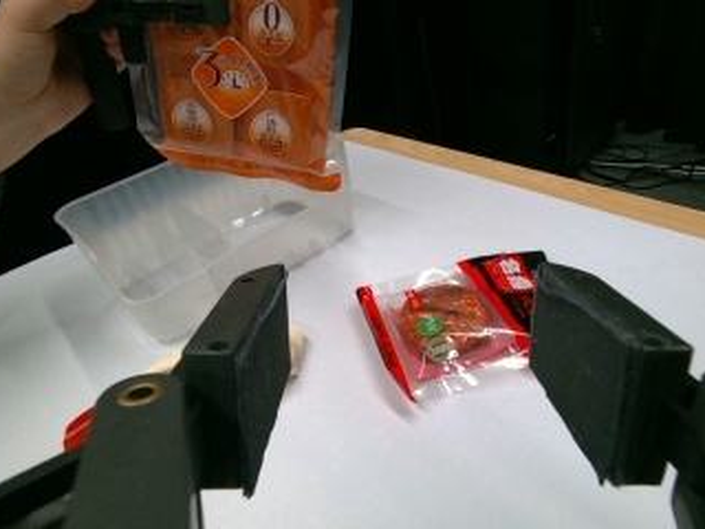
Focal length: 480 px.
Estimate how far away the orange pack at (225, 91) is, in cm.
38.8
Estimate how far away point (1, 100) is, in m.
0.333
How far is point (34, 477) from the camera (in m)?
0.060
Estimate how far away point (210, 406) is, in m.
0.070
